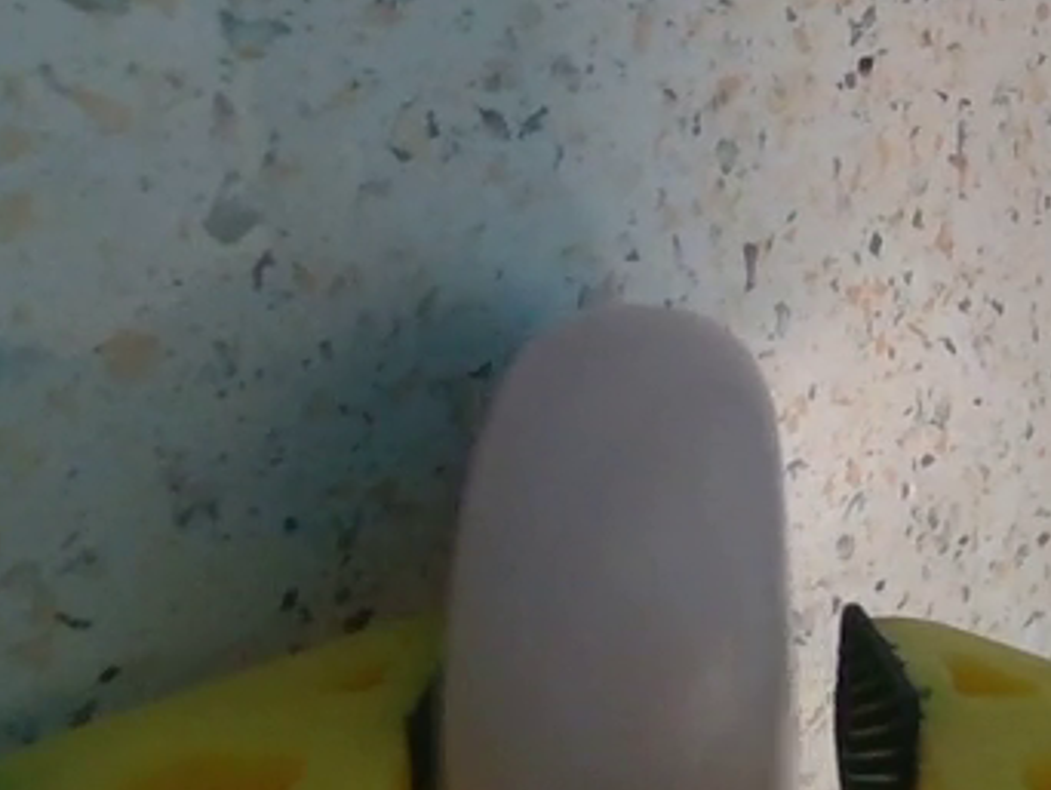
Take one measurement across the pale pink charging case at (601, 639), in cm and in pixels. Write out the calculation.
Physical size ≈ 2.0 cm
Opposite edges: (447, 639), (791, 639)
Size in the image = 791 − 447 = 344 px
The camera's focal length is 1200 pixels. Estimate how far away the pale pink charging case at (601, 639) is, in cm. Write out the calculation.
Depth = focal length × physical size ÷ size in the image = 1200 × 2.0 ÷ 344 = 7.0 cm
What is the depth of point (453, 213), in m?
0.10
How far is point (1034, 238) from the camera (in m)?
0.16
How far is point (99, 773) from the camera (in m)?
0.06
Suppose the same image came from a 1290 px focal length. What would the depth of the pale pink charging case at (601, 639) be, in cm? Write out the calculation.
Depth = focal length × physical size ÷ size in the image = 1290 × 2.0 ÷ 344 = 7.5 cm
